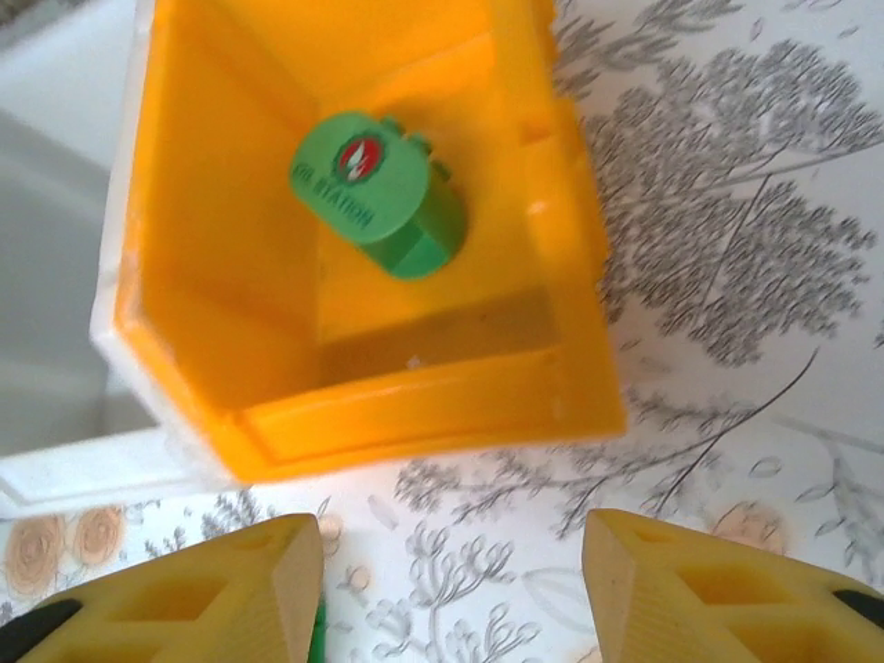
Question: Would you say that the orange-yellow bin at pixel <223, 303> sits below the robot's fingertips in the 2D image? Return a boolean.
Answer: False

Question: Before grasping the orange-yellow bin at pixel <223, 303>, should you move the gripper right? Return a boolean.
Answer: False

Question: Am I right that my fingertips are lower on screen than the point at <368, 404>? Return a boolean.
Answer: True

